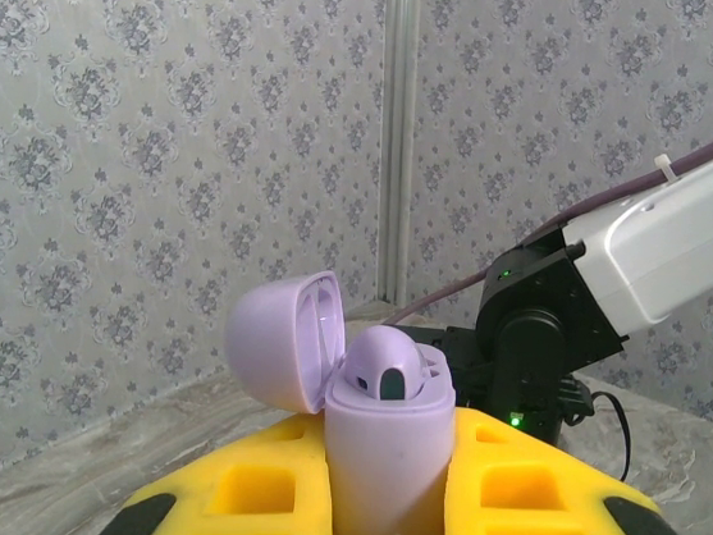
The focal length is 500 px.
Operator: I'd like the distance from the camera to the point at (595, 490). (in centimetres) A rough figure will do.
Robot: 7 centimetres
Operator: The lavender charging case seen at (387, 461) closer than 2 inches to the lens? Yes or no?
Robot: no
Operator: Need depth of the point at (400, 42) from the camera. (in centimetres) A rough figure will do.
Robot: 82 centimetres
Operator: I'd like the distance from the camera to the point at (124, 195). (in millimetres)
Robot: 562 millimetres
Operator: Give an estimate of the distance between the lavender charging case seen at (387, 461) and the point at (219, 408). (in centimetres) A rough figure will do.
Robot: 58 centimetres
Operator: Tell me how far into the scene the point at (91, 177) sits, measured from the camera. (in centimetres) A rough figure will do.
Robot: 53 centimetres
